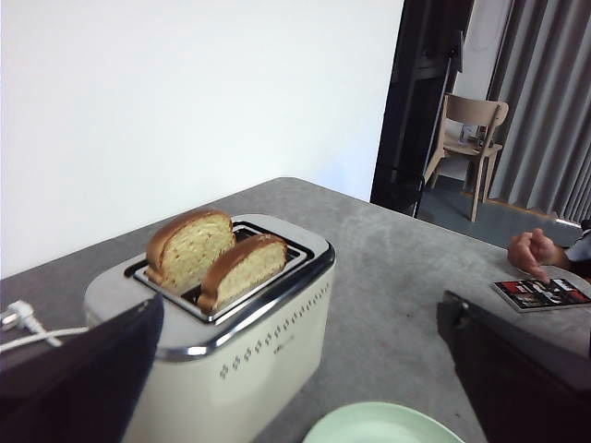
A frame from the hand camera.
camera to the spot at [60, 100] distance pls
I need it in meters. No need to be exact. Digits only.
0.65

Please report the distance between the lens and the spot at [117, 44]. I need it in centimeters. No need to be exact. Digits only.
69

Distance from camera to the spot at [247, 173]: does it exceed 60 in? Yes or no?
No.

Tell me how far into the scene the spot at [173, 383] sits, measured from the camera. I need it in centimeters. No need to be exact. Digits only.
33

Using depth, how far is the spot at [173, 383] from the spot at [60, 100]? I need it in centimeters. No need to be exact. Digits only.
52

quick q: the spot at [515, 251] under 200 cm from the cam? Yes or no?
Yes.

